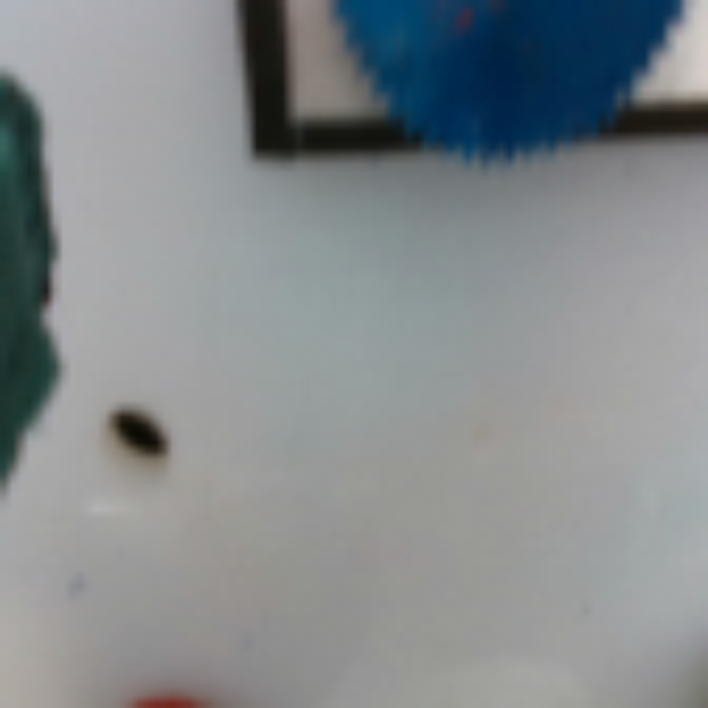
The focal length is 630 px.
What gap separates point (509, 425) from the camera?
0.363 meters

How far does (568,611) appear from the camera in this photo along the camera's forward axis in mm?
399

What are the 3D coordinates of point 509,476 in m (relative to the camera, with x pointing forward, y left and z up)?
(0.371, -0.092, -0.072)

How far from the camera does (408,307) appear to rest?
34.8cm

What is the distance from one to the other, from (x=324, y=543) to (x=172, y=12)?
32.5cm

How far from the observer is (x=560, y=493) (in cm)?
37.3

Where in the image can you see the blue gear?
(526, 63)

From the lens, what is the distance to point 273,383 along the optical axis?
0.366 meters

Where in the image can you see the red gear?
[172, 703]

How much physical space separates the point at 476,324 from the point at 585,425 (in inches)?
3.63

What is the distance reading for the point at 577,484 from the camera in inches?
14.61

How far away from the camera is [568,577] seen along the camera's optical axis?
0.391 m

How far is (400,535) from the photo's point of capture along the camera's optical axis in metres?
0.386

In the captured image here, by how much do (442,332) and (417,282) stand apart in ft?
0.104

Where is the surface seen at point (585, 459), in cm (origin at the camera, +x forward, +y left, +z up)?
(36.7, -13.9, -6.2)

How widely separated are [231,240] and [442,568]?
24.1cm
